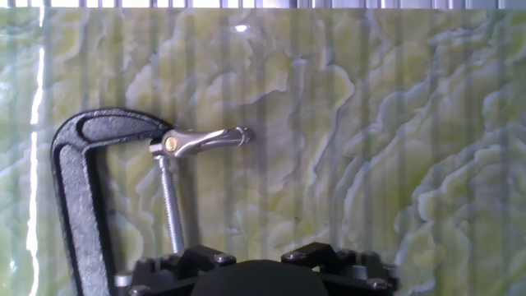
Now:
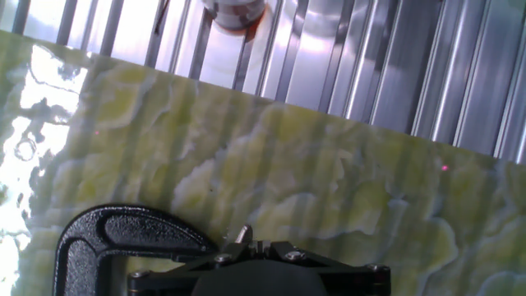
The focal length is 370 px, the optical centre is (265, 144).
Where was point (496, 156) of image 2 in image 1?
[365, 7]
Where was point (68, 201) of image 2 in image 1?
[49, 122]
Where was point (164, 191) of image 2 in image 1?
[118, 97]
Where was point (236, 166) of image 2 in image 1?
[168, 65]
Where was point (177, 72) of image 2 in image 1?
[104, 5]
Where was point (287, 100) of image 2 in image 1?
[194, 5]
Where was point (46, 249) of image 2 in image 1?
[41, 163]
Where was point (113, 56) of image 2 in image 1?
[53, 5]
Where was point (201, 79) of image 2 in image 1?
[124, 6]
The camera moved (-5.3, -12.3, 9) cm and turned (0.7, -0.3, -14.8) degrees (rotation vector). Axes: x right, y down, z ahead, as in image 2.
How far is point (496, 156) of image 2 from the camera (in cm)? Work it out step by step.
Match in image 1: (365, 7)
Lens distortion: small
With the camera's turn undone = (365, 7) rotated by (-0.7, 0.3, 14.8) degrees = (398, 42)
Shift in y = 42 - 156 = -114 px
Pixels from centre = 42 - 144 = -102 px
Depth = (focal length * move down - pixels from centre * move ahead) / shift = (370 * (-12.3) - (-102) * 9) / (-114) = (-4551 - (-918)) / (-114) = -3633 / (-114) = 31.9 cm
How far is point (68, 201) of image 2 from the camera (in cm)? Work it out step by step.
Match in image 1: (49, 122)
Lens distortion: small
With the camera's turn undone = (49, 122) rotated by (-0.7, 0.3, 14.8) degrees = (64, 73)
Shift in y = 73 - 201 = -128 px
Pixels from centre = 73 - 144 = -71 px
Depth = (focal length * move down - pixels from centre * move ahead) / shift = (370 * (-12.3) - (-71) * 9) / (-128) = (-4551 - (-639)) / (-128) = -3912 / (-128) = 30.6 cm
